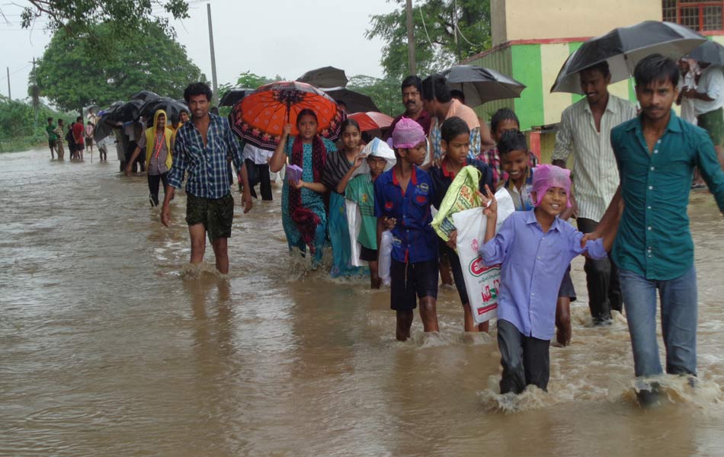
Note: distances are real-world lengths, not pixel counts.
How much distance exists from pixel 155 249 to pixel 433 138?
5.15 meters

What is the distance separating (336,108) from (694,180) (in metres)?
6.16

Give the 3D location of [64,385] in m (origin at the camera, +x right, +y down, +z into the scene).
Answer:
(-1.79, 0.94, 5.60)

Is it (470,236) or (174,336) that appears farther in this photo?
(174,336)

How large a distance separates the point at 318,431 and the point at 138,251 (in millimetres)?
7150

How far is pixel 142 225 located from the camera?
1373 centimetres

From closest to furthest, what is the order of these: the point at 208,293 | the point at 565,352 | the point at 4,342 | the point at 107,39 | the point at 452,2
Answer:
the point at 565,352
the point at 4,342
the point at 208,293
the point at 107,39
the point at 452,2

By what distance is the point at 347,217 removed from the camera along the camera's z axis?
8.30 metres

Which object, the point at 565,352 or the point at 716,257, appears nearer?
the point at 565,352

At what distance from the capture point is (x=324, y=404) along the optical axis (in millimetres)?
5000

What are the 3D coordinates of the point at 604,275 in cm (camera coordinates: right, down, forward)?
(161, 31, 616)

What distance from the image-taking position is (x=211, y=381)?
5.55 m

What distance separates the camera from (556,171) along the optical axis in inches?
177

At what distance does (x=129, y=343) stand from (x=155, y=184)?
8.94 meters

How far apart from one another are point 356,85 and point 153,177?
49.9 feet

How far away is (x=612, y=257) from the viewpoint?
450cm

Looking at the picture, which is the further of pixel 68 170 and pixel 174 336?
pixel 68 170

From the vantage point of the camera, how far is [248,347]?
6.36 metres

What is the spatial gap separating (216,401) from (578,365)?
2.12 meters

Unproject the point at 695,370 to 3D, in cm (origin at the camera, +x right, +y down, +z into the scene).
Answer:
(160, 68, 447)

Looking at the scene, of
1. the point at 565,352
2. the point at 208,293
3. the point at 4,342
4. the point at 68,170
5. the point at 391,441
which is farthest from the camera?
the point at 68,170

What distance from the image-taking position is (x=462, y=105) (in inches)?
282

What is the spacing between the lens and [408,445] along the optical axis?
4.32 metres
